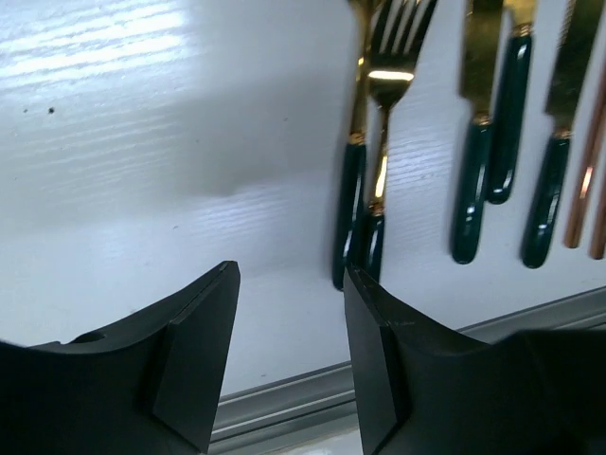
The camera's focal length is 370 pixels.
Of the pair the fork near (394, 59) and the green handle near (543, 212), the one farther out is the green handle.
A ruler laid along the green handle near (543, 212) would read about 0.08 meters.
